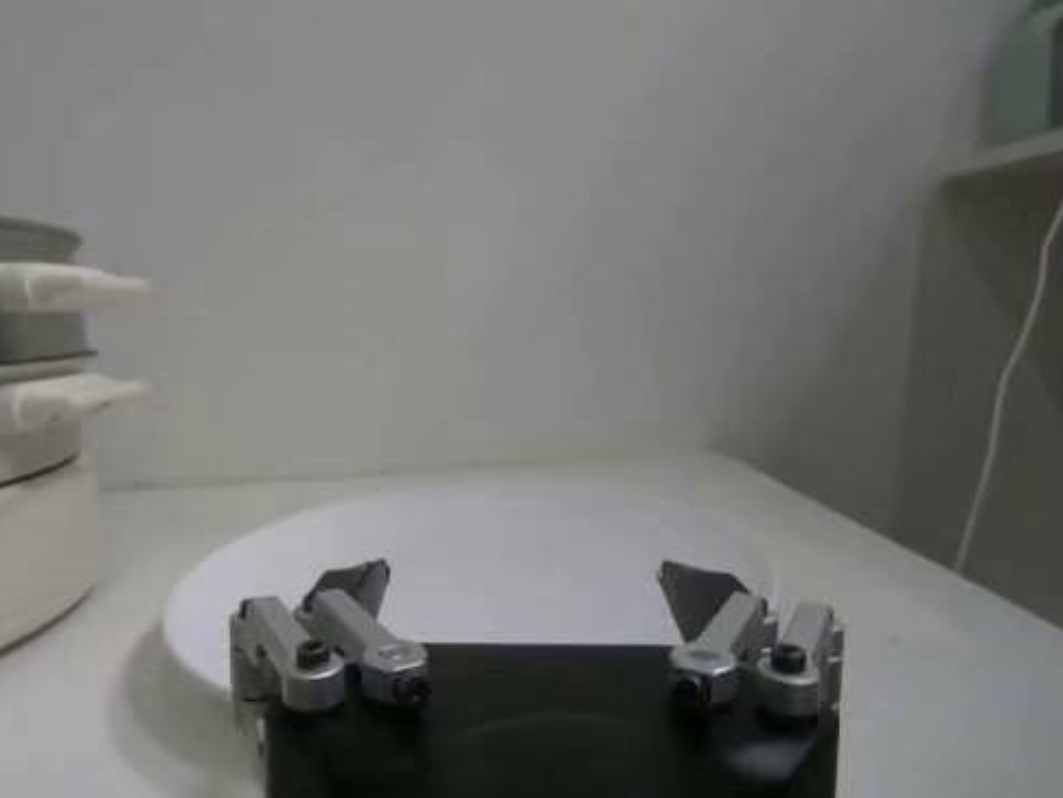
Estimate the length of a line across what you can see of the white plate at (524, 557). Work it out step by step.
Real size ≈ 30.2 cm
Edge pixels: (170, 604), (752, 544)
Apparent size = √((752 - 170)² + (604 - 544)²) = 585 px
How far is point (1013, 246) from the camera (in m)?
0.727
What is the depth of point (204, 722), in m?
0.295
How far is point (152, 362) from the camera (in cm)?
71.2
